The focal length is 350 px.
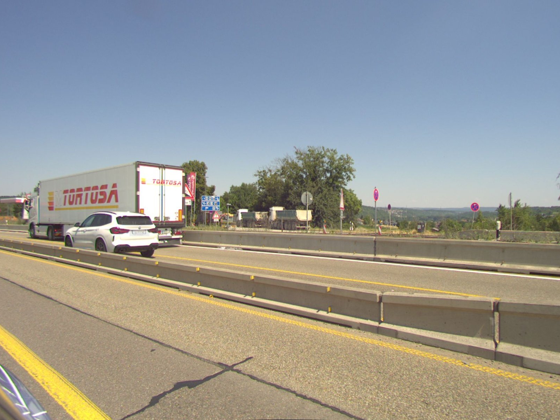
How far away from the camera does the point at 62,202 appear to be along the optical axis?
2204 centimetres

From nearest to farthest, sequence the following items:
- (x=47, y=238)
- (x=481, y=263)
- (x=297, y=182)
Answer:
(x=481, y=263) < (x=47, y=238) < (x=297, y=182)

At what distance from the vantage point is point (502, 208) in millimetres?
72331

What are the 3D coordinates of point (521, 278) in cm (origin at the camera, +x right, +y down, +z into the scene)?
(622, 171, 885)

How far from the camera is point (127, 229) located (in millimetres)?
11188

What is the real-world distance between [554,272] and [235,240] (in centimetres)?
1192

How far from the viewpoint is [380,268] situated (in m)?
10.8

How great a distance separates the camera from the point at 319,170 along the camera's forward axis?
62.4 metres

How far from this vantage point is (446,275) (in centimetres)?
946

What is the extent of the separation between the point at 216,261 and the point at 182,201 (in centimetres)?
541

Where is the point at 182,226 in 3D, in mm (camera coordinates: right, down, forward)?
(-4782, 788, 17281)

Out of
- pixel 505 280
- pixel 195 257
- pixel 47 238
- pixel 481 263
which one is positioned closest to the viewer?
pixel 505 280

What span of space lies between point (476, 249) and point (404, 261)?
2.14m

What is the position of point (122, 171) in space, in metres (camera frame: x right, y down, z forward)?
(-7.68, -1.84, 17.20)

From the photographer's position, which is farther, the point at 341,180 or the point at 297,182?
the point at 341,180

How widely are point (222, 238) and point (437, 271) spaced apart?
402 inches

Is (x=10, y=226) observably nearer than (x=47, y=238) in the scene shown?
No

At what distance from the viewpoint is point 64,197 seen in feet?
71.7

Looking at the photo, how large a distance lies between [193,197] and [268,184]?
46183 mm

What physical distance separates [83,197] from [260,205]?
50927 millimetres

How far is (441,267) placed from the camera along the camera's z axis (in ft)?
33.9

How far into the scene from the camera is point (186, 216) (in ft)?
56.2

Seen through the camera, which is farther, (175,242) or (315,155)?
(315,155)
